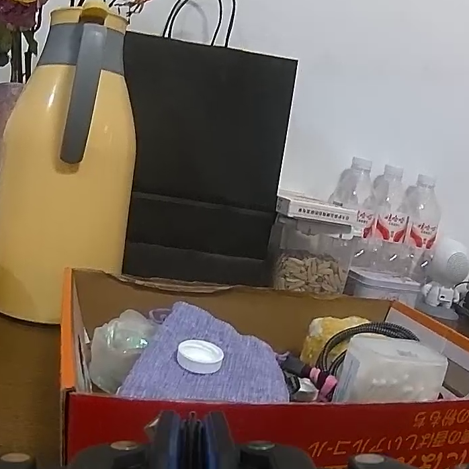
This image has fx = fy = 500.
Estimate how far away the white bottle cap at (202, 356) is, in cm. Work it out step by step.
Actual span ≈ 3.0 cm
Endpoints: (177, 354), (223, 359)
Span in the image = √((223 − 177)² + (359 − 354)²) = 46 px
Distance = focal length × actual span / span in the image = 500 × 3.0 / 46 = 32.6 cm
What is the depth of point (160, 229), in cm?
61.7
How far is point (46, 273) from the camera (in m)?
0.456
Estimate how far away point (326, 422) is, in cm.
23.4
